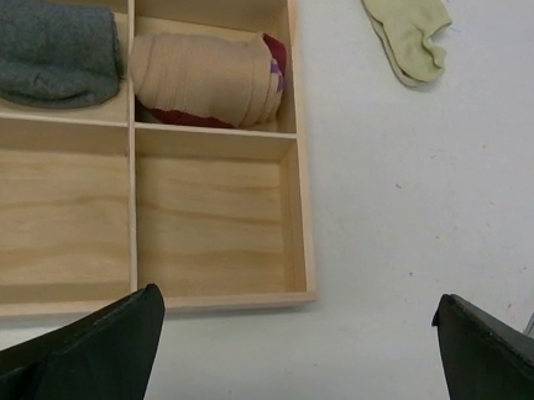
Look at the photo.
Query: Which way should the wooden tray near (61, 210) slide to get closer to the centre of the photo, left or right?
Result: Right
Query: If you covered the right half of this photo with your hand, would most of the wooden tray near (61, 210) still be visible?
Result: Yes
